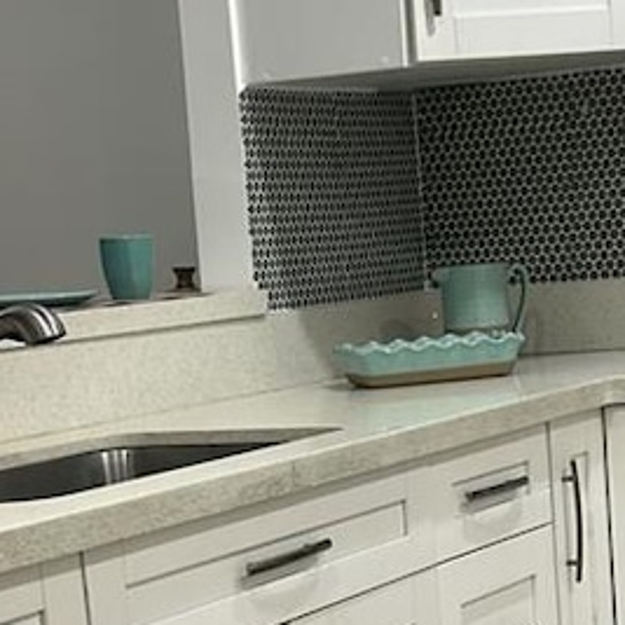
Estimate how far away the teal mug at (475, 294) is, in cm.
381.6
